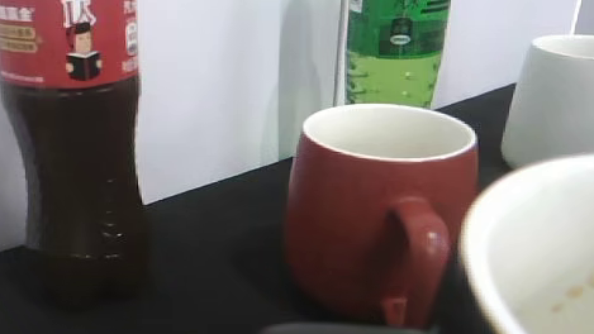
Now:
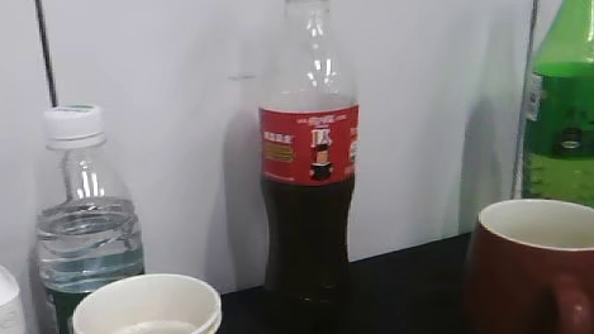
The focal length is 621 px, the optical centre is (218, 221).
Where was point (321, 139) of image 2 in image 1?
[77, 15]
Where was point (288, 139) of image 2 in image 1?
[26, 15]
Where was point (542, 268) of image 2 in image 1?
[384, 187]
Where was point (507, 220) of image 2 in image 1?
[337, 130]
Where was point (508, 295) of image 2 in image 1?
[343, 226]
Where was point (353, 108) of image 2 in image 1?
out of view
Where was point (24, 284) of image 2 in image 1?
out of view
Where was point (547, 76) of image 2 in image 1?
out of view
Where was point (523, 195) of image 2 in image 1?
[348, 107]
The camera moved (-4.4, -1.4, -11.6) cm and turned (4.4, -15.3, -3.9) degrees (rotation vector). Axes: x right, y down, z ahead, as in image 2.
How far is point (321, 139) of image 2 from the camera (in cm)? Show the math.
Same point in image 1: (77, 15)
Lens distortion: small
With the camera's turn undone = (77, 15) rotated by (-4.4, 15.3, 3.9) degrees = (258, 67)
Disparity in y = 67 - 139 = -72 px
Pixels from centre = 67 - 221 = -154 px
Depth = (focal length · move down - pixels from centre · move ahead) / disparity = (621 · (-1.4) - (-154) · (-11.6)) / (-72) = (-869.4 - 1786.4) / (-72) = -2655.8 / (-72) = 36.9 cm
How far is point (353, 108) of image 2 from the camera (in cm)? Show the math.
Same point in image 1: out of view, so can't triangulate
Depth ≈ 38.4 cm
